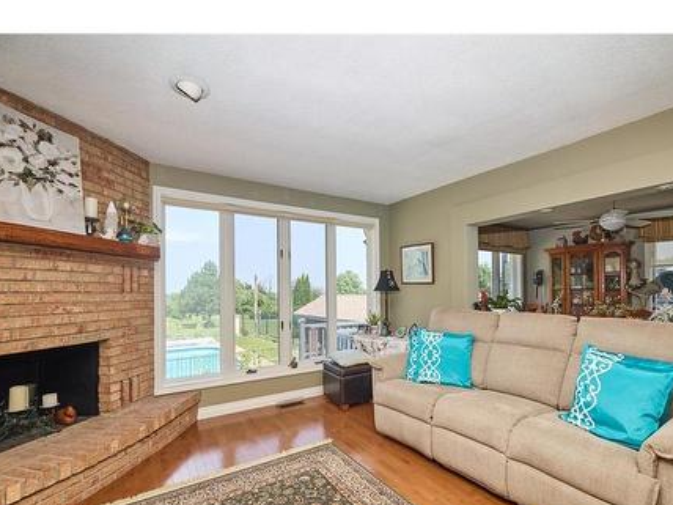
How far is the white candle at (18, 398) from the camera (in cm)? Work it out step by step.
Opposite edges: (18, 385), (18, 412)
Physical size ≈ 18.9 cm
Size in the image = 412 − 385 = 27 px
Focal length ≈ 350 px
Distance from the camera = focal length × physical size / size in the image = 350 × 18.9 / 27 = 245.0 cm
